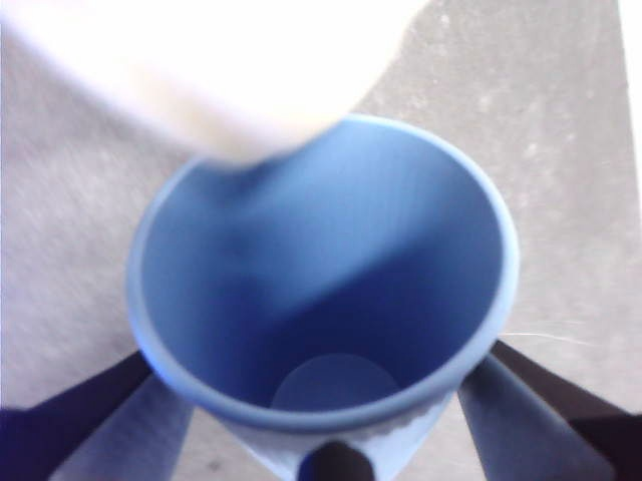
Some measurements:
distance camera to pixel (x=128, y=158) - 7.5 inches
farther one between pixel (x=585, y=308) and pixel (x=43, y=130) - pixel (x=585, y=308)
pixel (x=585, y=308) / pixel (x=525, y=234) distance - 6.5 inches
